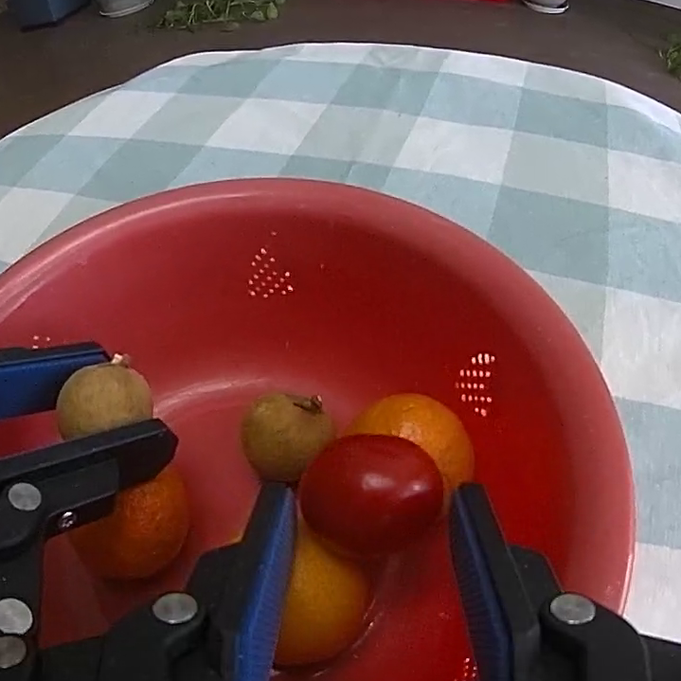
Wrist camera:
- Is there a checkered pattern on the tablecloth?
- Yes, it is checkered.
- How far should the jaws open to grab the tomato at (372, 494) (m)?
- approx. 0.032 meters
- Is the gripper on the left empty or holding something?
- It is holding a small round brown fruit between its jaws.
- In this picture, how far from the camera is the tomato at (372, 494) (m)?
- approx. 0.123 meters
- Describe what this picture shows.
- Robot grippers reach into a red colander holding oranges, small brown fruits and a shiny red tomato-like fruit, set on a pale blue-green and white checkered cloth.
